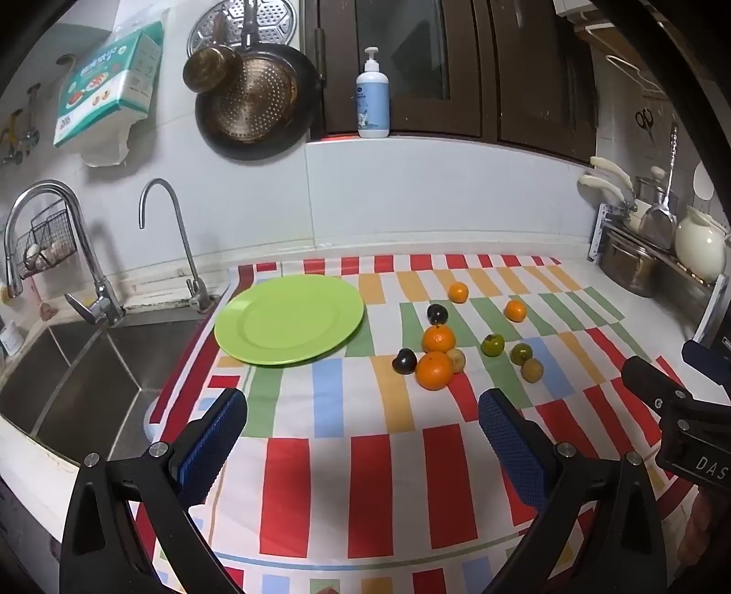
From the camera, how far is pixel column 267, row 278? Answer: It's about 51.9 cm away.
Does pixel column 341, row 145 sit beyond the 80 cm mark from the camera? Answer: Nope.
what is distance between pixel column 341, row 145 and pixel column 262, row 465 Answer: Looks like 48.4 cm.
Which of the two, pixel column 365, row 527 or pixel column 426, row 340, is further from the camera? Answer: The farther one is pixel column 426, row 340.
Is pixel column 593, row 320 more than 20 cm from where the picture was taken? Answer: Yep.
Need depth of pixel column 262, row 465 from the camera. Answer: 21.4 cm from the camera.
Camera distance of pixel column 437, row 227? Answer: 53.4 cm, roughly.
